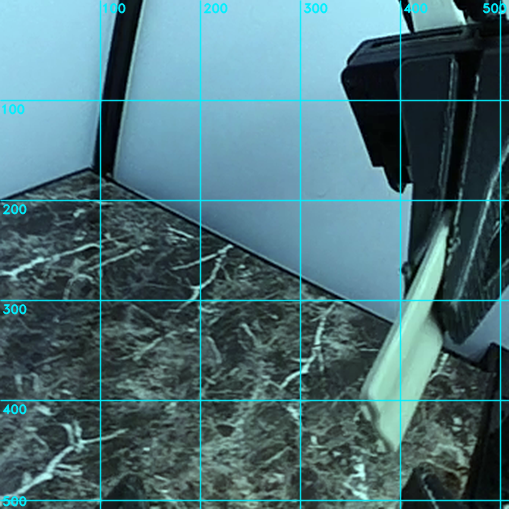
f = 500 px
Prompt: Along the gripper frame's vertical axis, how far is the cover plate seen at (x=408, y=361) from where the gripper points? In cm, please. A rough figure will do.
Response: In the end effector's frame, the cover plate seen at (x=408, y=361)'s up/down displacement from the approach line is 2 cm up.

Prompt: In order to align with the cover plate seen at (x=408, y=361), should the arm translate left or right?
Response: To center on the cover plate seen at (x=408, y=361), the arm must translate right.

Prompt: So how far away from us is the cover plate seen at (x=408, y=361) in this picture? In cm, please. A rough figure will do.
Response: The distance from the camera to the cover plate seen at (x=408, y=361) is 10 cm.

